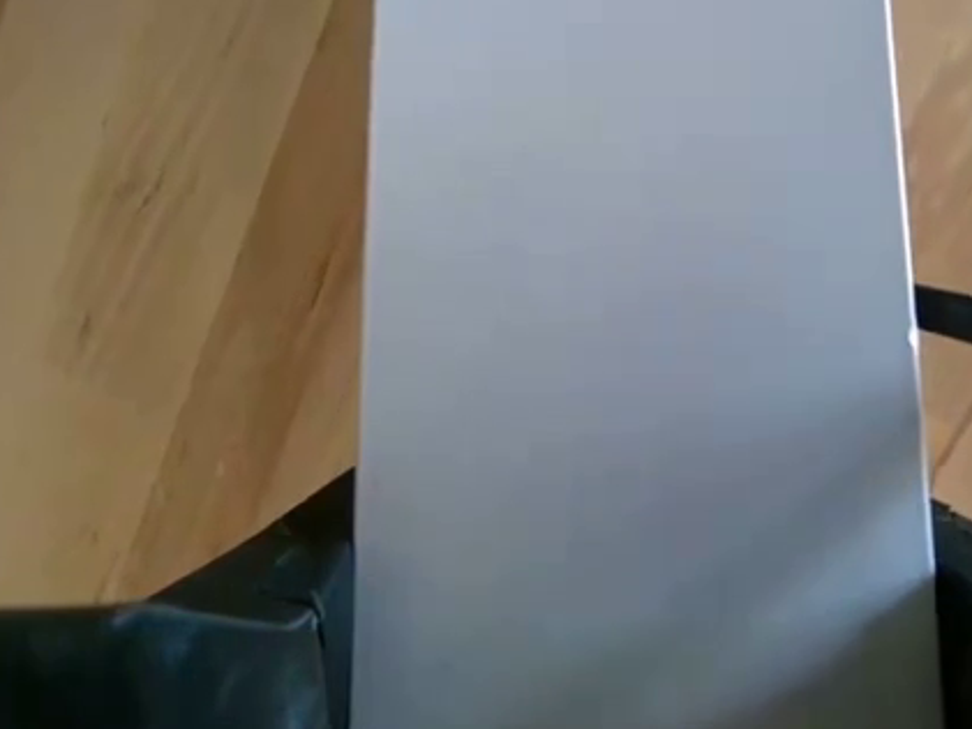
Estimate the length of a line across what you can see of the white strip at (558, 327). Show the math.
Physical size ≈ 4.7 cm
Edges: (368, 327), (910, 327)
Apparent size = 910 − 368 = 542 px
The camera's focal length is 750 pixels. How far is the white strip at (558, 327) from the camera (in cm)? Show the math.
Depth = focal length × physical size / apparent size = 750 × 4.7 / 542 = 6.5 cm
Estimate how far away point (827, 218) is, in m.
0.066
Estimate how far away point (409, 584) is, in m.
0.064
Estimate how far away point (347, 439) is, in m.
0.192
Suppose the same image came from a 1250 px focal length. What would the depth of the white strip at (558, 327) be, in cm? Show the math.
Depth = focal length × physical size / apparent size = 1250 × 4.7 / 542 = 10.8 cm
